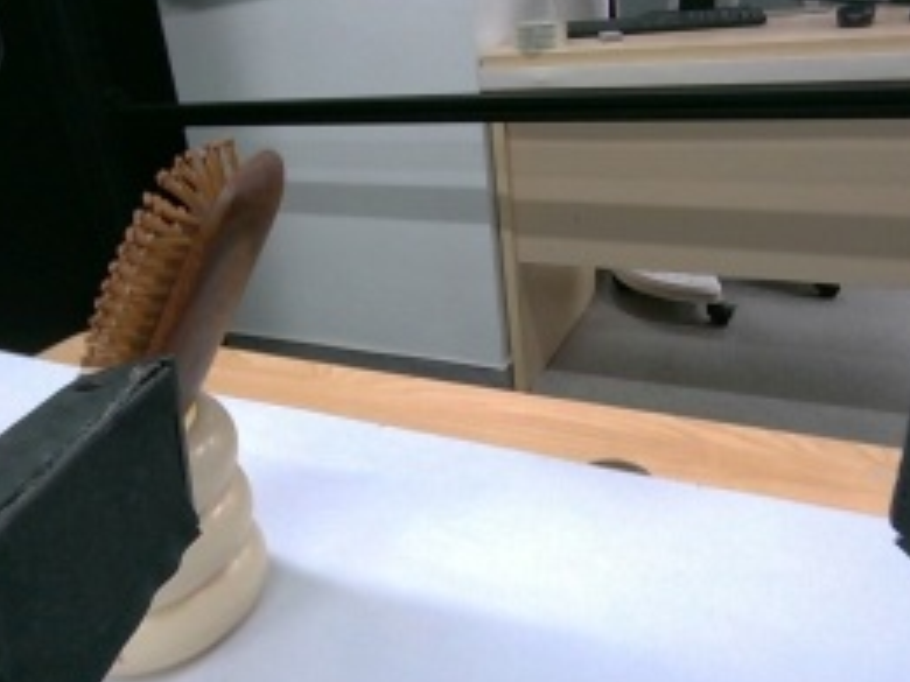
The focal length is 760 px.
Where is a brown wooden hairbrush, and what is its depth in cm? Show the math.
Location: (197, 232)
Opposite edges: (128, 236), (243, 288)
Span in the image = sqrt((243 - 128)**2 + (288 - 236)**2) = 126 px
Physical span ~ 4.3 cm
Distance = focal length * physical span / span in the image = 760 * 4.3 / 126 = 25.9 cm
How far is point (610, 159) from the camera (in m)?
1.407
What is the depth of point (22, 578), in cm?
6.4
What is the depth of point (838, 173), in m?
1.256
